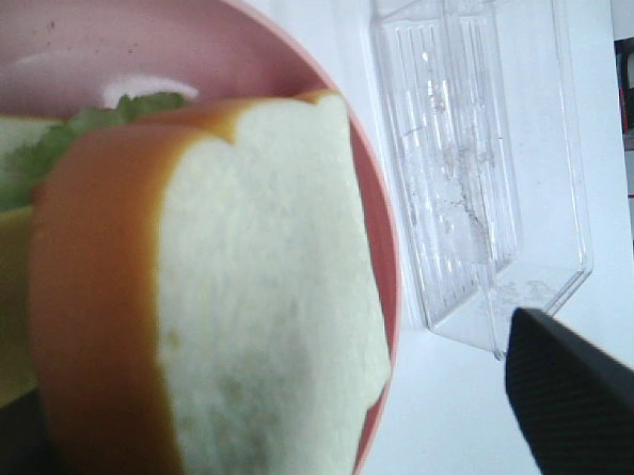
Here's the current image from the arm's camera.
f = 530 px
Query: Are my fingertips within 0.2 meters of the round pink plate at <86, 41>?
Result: yes
